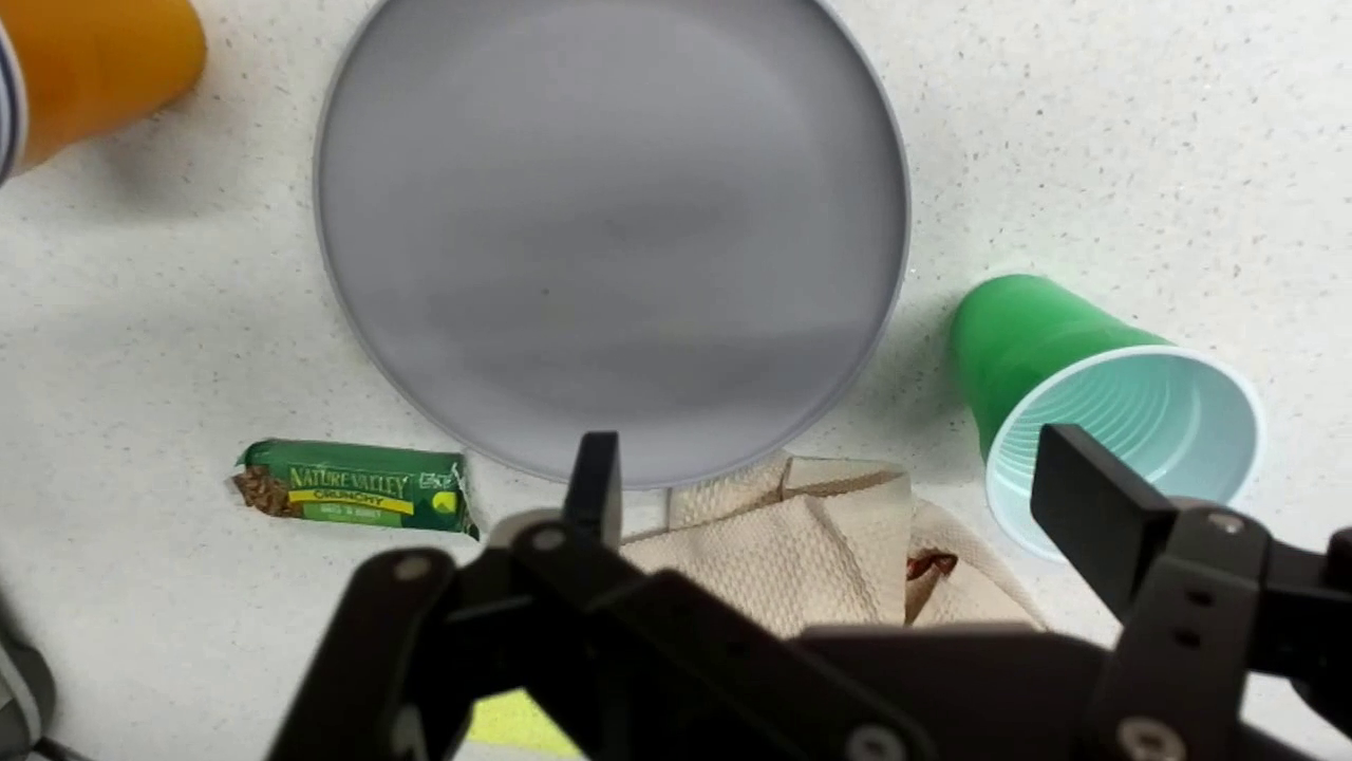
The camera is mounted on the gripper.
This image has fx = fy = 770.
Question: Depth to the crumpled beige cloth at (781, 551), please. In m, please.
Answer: 0.411 meters

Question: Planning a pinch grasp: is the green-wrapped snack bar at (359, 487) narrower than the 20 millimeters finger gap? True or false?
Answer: false

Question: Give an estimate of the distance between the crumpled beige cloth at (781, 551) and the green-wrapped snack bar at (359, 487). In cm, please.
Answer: 22.5 centimeters

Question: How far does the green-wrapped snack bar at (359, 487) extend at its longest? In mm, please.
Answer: 124 millimeters

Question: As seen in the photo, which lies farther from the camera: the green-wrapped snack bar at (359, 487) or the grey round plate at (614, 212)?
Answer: the green-wrapped snack bar

